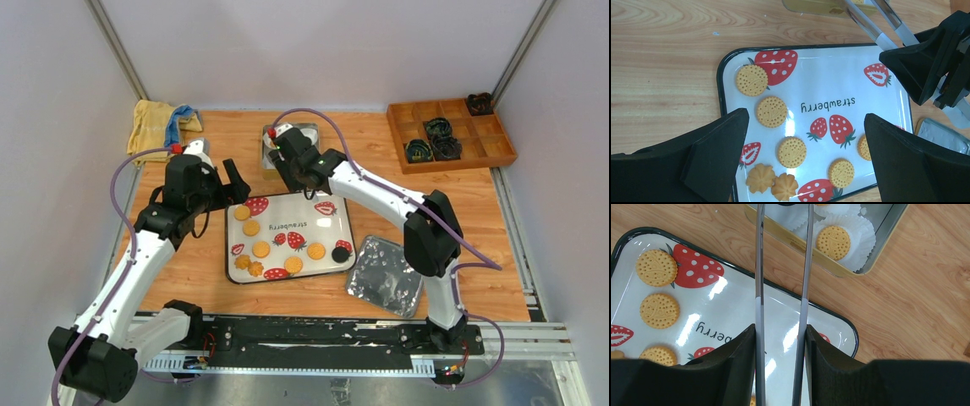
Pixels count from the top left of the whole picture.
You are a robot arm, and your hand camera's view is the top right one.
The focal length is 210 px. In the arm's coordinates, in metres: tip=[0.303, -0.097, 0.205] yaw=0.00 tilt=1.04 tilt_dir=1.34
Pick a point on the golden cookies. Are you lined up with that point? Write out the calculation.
Golden cookies: pixel (785, 187)
Going straight down, the gripper lands at: (762, 114)
Gap right in the picture ≈ 0.040 m
Gap up in the picture ≈ -0.113 m
Picture right, in the arm's axes = (cos(yaw), sin(yaw)) = (cos(0.00), sin(0.00)) = (1.000, 0.000)
Picture up, in the arm's axes = (-sin(yaw), cos(yaw)) = (0.000, 1.000)
Move = gap right × picture right + gap up × picture up = 0.040 × (1.000, 0.000) + (-0.113) × (0.000, 1.000) = (0.040, -0.113) m
New position = tip + move = (0.303, -0.097) + (0.040, -0.113) = (0.343, -0.210) m
Distance to move = √(0.040² + (-0.113)²) = 0.120 m
Lined up (within 0.02 m)? 0.120 ≥ 0.02, so no
